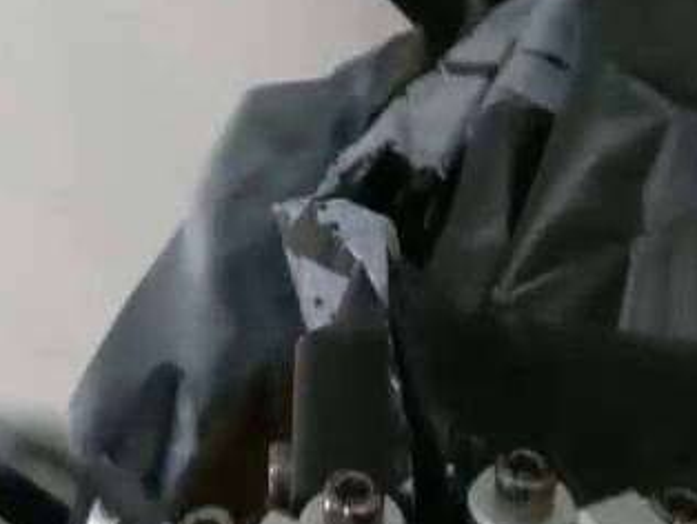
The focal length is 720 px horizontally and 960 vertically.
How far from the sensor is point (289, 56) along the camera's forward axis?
46.8cm

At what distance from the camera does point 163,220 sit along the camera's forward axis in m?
0.572

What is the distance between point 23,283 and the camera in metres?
0.657

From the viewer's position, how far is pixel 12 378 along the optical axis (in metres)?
0.748

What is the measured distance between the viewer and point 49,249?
62.2 centimetres

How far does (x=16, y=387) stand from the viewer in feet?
2.475

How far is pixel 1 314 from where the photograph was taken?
0.692 meters

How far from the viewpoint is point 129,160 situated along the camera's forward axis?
1.797ft

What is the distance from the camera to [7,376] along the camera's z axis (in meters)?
0.747
